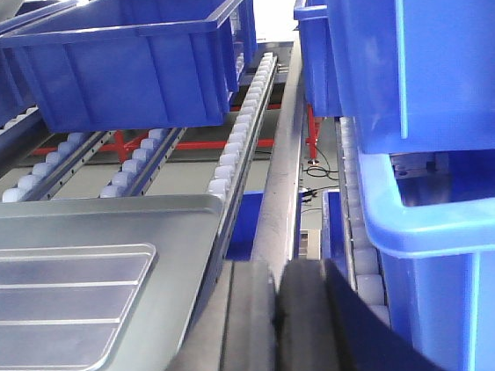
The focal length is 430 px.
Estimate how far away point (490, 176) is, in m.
0.506
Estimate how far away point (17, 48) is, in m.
0.678
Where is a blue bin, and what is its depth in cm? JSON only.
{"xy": [150, 58], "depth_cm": 65.8}
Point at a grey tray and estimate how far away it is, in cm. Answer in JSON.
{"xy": [179, 224], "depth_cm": 45.0}
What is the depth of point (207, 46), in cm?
64.2
